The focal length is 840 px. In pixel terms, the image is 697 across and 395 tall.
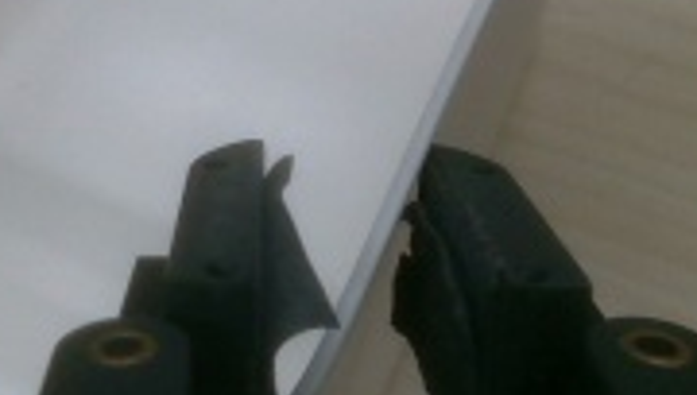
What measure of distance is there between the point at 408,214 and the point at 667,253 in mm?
182

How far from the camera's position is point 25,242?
25.0 cm

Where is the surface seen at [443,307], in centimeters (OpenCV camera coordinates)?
(0.9, 1.1, 8.6)

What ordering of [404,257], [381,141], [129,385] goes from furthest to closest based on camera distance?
[381,141], [404,257], [129,385]

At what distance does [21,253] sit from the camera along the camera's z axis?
248 millimetres

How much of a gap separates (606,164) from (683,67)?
4.7 cm

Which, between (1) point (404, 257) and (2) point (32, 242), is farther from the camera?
(2) point (32, 242)

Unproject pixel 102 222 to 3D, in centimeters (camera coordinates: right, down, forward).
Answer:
(-7.6, 0.8, 25.4)

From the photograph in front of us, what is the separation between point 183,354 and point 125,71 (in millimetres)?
226

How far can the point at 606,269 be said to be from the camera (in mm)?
254

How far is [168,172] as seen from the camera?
0.261 meters

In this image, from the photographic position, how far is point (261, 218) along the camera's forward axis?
0.088 m

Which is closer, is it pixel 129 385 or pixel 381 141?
pixel 129 385

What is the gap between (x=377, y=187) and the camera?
0.855 feet

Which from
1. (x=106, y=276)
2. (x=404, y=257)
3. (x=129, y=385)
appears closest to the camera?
(x=129, y=385)

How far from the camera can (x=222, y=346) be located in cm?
7.4

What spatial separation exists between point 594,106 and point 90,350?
23.7 centimetres

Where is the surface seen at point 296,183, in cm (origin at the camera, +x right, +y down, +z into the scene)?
(-1.7, -0.4, 26.1)

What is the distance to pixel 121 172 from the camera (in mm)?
261

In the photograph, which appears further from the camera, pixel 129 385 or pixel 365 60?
pixel 365 60

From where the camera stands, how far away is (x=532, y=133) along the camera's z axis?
0.899ft

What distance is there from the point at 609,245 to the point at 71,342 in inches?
8.40

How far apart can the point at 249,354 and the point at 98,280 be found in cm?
18.3
